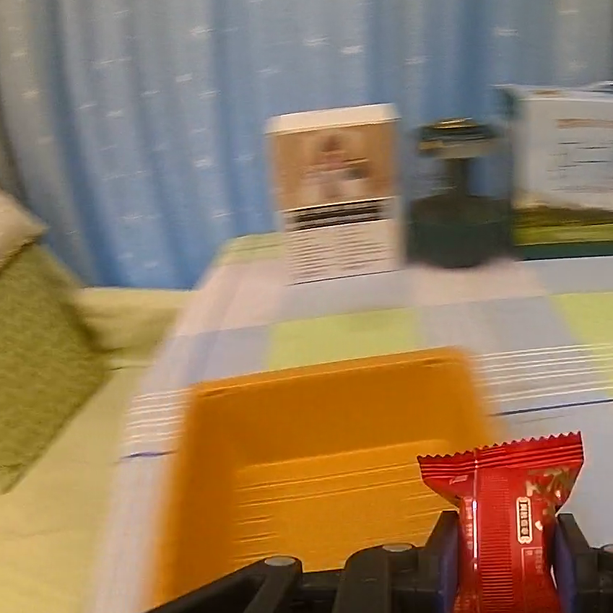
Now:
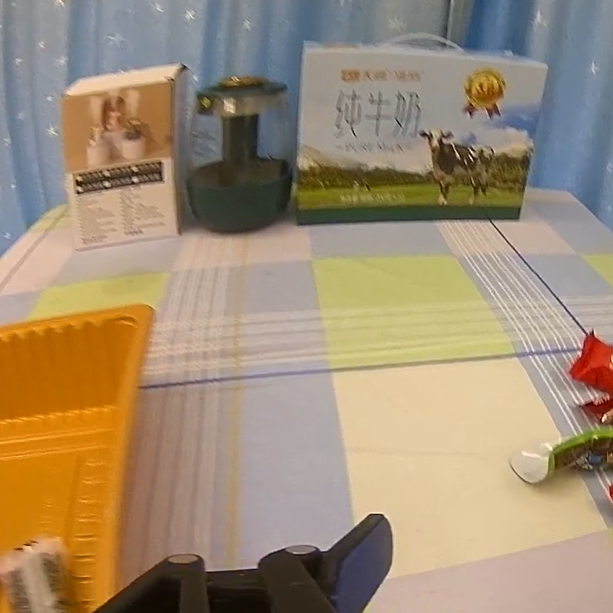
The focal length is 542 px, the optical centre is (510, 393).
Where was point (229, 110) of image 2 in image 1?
[452, 153]
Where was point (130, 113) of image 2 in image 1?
[349, 153]
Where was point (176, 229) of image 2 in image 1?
[399, 264]
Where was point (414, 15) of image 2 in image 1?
[592, 56]
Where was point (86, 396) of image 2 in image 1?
[387, 432]
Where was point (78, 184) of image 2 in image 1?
[294, 220]
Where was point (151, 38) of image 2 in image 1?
[310, 71]
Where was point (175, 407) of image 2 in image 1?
hidden
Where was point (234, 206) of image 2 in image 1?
[459, 244]
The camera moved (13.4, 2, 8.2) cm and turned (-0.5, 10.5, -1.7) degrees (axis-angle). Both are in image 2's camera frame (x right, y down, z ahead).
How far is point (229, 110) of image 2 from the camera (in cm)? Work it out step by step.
In image 1: (452, 153)
Lens distortion: too large to triangulate
Depth ~ 44.9 cm
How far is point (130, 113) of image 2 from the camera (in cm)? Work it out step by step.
In image 1: (349, 153)
Lens distortion: too large to triangulate
Depth ~ 39.5 cm
